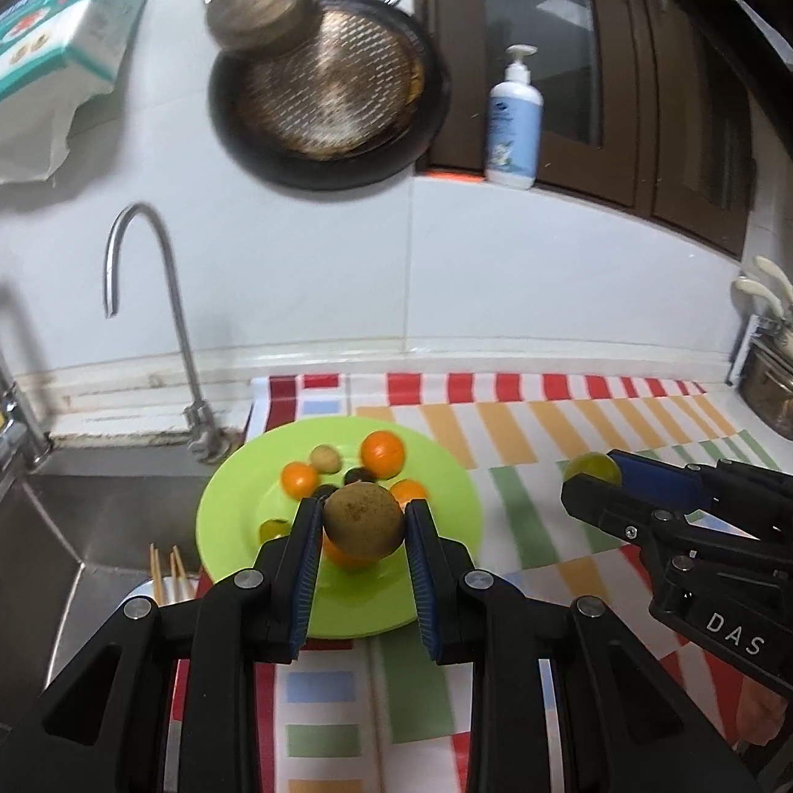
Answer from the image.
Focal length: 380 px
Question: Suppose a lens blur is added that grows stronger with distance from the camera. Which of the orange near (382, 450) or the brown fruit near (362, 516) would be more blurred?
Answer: The orange.

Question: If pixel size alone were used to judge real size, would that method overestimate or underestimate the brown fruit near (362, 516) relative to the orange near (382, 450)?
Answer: Overestimate.

